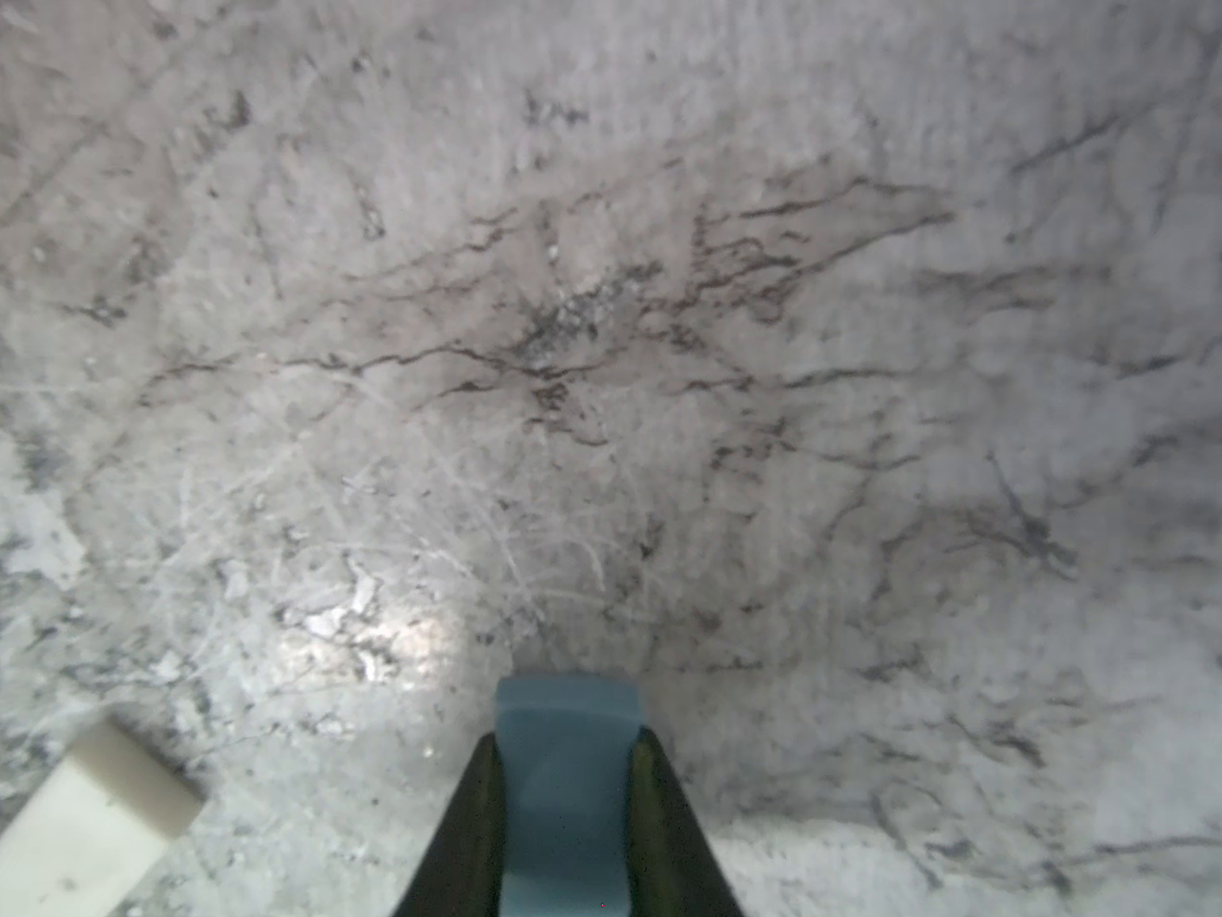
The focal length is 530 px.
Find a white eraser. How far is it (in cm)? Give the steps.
Position in the image: (103, 818)
Opposite edges: (23, 808), (125, 894)
Size in the image = sqrt((125 - 23)^2 + (894 - 808)^2) = 133 px
Actual size ≈ 2.4 cm
Depth = focal length * actual size / size in the image = 530 * 2.4 / 133 = 9.6 cm
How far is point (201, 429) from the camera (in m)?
0.09
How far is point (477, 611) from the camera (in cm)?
9.8
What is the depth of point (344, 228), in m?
0.09
